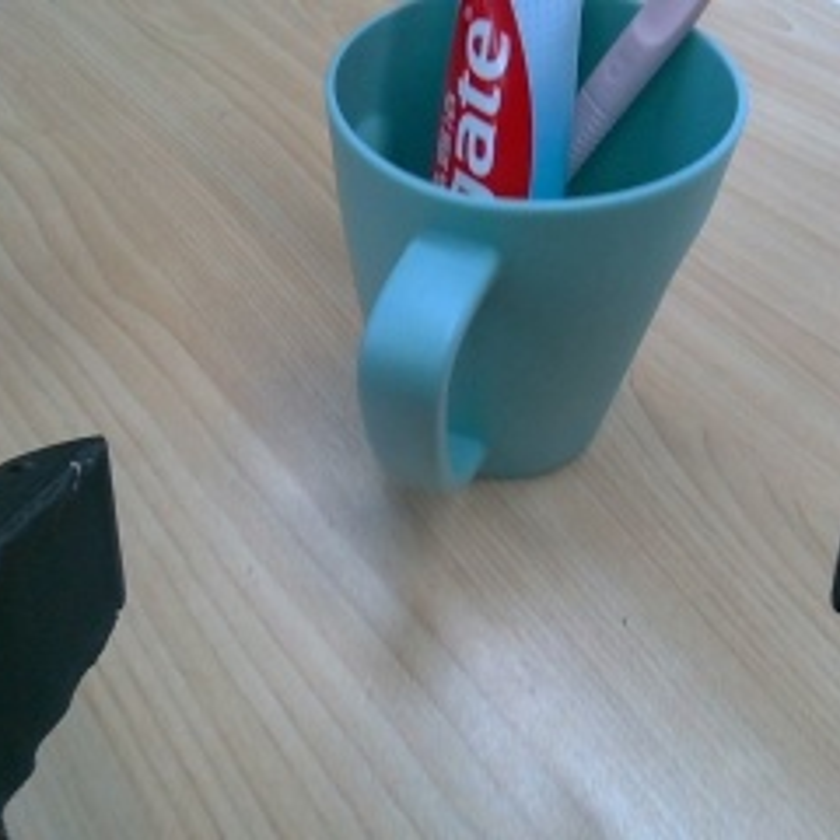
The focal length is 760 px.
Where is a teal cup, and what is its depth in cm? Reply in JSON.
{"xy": [509, 288], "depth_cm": 14.8}
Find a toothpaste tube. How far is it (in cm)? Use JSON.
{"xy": [509, 68], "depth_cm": 15.2}
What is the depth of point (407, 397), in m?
0.136
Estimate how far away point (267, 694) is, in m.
0.181
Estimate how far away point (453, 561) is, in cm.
20.0
